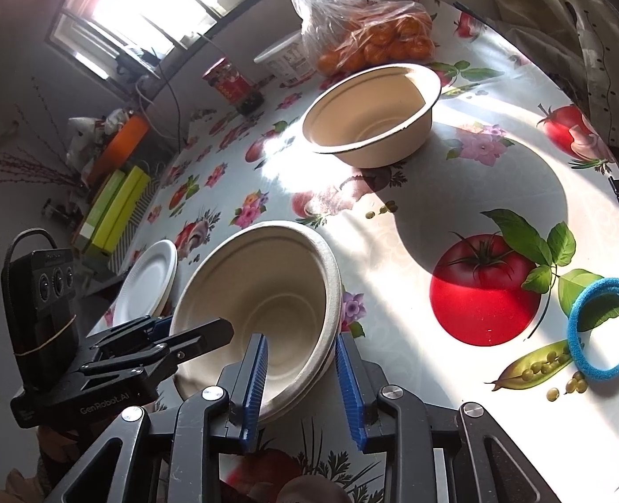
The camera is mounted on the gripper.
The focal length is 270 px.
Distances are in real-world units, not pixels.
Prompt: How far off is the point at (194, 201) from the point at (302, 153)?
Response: 23 centimeters.

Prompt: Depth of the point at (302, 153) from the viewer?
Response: 31 centimeters.

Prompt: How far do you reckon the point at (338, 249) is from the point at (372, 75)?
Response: 18 centimeters.

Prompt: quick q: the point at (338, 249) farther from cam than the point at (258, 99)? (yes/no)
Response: No.

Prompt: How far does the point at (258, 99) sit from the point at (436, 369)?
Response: 58 centimeters.

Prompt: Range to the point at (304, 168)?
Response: 29 centimeters.

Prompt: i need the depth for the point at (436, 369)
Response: 13 centimeters.

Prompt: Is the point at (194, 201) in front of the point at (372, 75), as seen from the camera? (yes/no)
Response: No.

